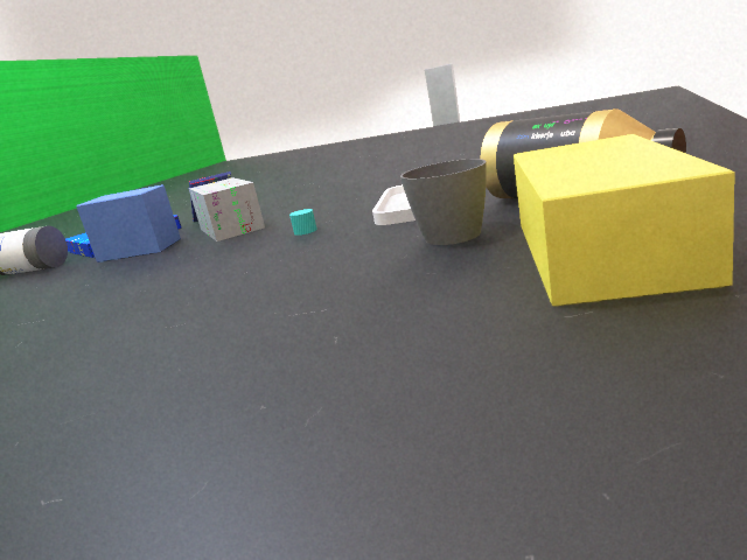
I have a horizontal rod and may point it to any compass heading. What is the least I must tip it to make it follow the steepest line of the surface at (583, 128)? 42°
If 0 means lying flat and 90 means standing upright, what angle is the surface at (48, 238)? 90°
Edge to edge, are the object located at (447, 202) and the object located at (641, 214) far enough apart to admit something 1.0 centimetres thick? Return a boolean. true
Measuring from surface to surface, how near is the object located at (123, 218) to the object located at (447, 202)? 27.4 centimetres
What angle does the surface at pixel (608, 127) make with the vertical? 40°
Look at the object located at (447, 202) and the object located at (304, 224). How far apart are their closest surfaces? 12.4 centimetres
